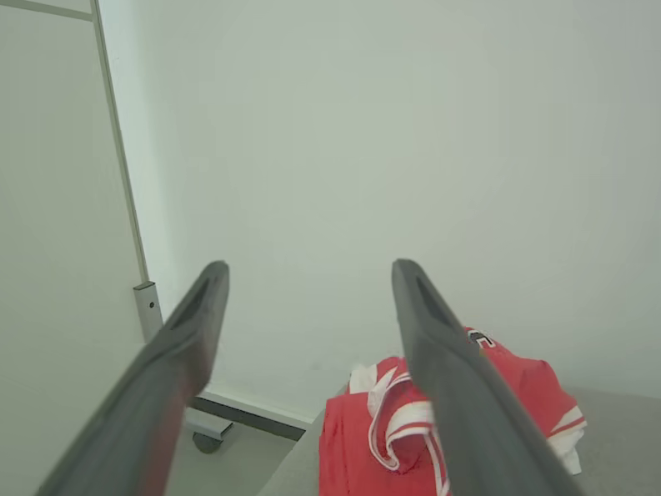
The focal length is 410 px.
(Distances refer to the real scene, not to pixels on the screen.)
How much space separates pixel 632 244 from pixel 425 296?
0.603 meters

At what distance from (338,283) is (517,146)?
375 mm

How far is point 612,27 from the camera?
0.522 metres

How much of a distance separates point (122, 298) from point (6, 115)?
407 mm

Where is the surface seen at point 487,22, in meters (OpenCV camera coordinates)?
(0.219, -0.315, 0.582)

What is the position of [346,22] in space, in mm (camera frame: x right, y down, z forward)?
(26, -365, 666)

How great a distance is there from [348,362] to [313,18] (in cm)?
62.7

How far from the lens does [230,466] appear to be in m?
0.862

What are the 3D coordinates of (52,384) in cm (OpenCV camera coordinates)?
(-53.1, 26.1, 72.5)

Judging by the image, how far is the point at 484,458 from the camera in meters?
0.062

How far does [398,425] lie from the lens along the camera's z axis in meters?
0.291

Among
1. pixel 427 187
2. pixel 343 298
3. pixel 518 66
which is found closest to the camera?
pixel 518 66

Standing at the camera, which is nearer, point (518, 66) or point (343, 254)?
point (518, 66)

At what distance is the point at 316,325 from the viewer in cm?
81.9

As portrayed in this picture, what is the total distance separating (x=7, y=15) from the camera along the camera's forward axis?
0.634 meters

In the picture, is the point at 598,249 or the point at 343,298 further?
the point at 343,298

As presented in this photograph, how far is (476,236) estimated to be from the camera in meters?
0.647

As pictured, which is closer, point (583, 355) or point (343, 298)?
point (583, 355)

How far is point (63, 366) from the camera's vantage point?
0.746 m

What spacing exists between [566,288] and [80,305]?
0.861m

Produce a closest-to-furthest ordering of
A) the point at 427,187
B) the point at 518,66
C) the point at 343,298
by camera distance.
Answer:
1. the point at 518,66
2. the point at 427,187
3. the point at 343,298

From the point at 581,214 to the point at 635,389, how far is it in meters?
0.267

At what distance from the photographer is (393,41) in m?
0.642
